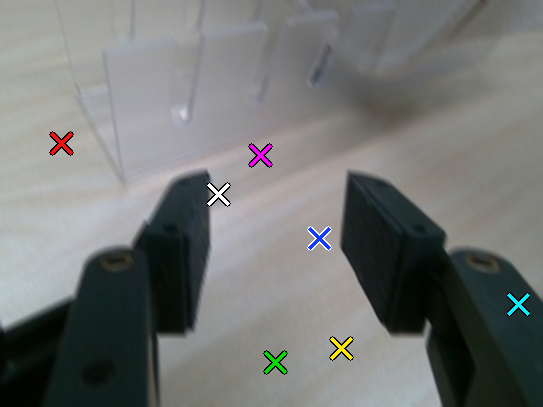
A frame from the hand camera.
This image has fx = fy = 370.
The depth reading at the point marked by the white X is 17.9 centimeters.
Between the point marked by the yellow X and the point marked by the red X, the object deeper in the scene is the point marked by the red X.
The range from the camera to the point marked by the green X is 14.1 centimeters.
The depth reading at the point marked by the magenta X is 20.0 centimeters.
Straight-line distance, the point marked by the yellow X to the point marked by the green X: 2.8 centimeters.
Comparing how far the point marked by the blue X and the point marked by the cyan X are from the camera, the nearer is the point marked by the cyan X.
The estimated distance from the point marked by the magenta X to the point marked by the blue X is 5.6 centimeters.
